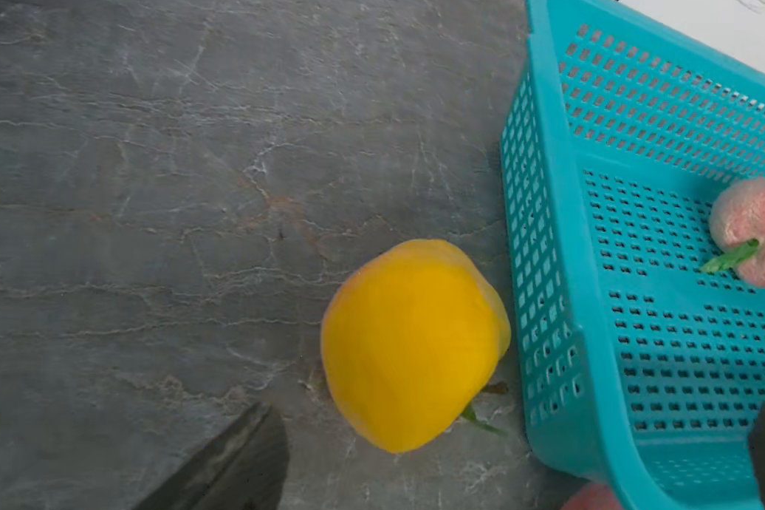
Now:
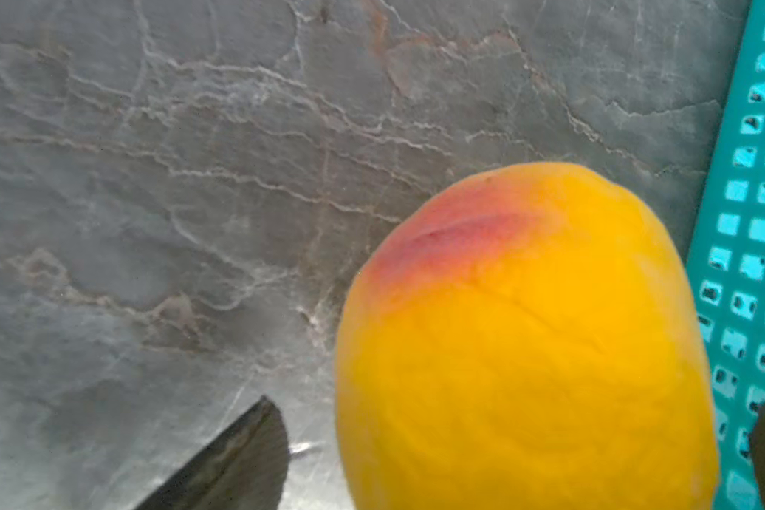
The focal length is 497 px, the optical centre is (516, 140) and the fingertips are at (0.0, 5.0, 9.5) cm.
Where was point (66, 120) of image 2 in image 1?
[173, 313]
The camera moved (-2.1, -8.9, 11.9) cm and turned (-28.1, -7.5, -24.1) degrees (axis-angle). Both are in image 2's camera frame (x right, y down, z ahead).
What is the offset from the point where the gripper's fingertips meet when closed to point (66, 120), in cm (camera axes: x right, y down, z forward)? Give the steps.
In image 1: (173, 313)
Lens distortion: small
Corrected for the turn = (173, 313) rotated by (28.1, 7.5, 24.1) degrees = (267, -68)
Shift in x = 267 − 66 = 201 px
Pixels from centre = 267 − 516 = -249 px
Depth = (focal length × move right − pixels from centre × move ahead) / shift = (497 × (-2.1) − (-249) × 11.9) / 201 = (-1043.7 − (-2963.1)) / 201 = 1919.4 / 201 = 9.5 cm
Right of the camera = (x − centre x) × depth / focal length = (66 − 516) × 9.5 / 497 = -8.6 cm
Down from the camera = (y − centre y) × depth / focal length = (120 − 140) × 9.5 / 497 = -0.4 cm
Offset = (right, down, depth) − fingertips = (-8.6, -0.4, 9.5) − (0.0, 5.0, 9.5) = (-8.6, -5.4, 0.0) cm
Between the fingers? no
